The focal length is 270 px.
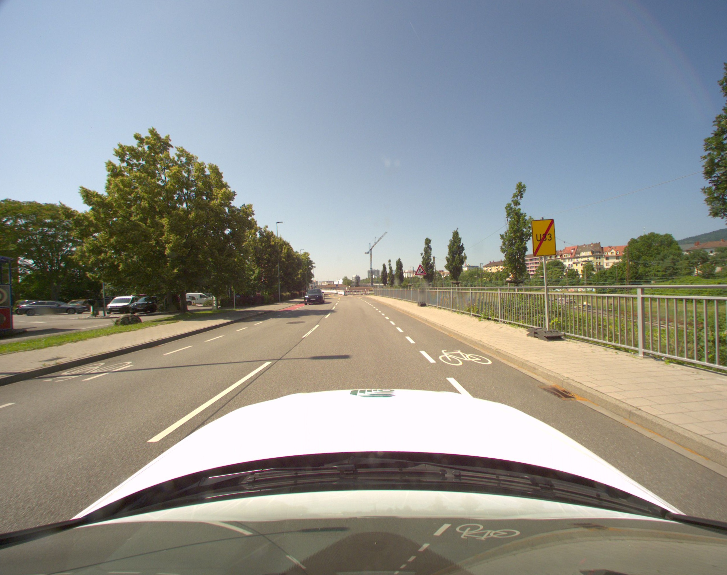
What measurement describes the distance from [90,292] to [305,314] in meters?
53.0

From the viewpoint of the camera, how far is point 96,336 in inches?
374

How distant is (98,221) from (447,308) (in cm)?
1942

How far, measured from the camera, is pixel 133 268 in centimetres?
1477

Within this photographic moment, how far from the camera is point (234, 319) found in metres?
14.6

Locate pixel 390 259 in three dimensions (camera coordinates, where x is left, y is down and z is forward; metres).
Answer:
(-3.72, -4.42, 46.64)

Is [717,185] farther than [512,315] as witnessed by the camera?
No

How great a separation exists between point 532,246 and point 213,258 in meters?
16.9

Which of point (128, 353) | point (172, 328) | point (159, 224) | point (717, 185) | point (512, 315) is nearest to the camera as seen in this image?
point (717, 185)

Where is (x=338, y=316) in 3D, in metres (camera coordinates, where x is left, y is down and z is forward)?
(1.66, 1.67, 14.89)

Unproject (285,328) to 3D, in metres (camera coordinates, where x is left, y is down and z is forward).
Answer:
(3.43, 1.72, 11.22)

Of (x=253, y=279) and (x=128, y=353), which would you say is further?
(x=253, y=279)

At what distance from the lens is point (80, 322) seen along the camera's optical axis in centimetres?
1966

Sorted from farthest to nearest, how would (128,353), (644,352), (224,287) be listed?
(224,287), (128,353), (644,352)

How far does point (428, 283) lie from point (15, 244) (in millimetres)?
54481

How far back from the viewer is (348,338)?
27.4 feet

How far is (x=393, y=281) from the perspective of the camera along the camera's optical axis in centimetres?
4654

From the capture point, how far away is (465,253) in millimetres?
18155

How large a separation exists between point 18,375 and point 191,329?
5724 millimetres

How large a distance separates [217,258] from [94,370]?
37.8 ft

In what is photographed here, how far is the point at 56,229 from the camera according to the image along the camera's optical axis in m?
38.1

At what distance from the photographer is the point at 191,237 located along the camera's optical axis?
59.9ft
